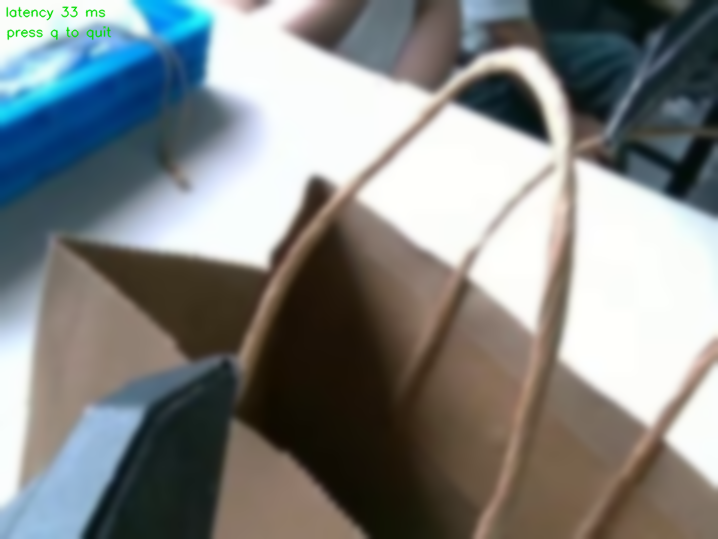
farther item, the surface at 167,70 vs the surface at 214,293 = the surface at 167,70
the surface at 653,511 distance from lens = 20 cm
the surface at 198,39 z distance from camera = 59 cm
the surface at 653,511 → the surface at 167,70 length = 46 cm
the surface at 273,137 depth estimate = 61 cm
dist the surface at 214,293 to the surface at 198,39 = 38 cm
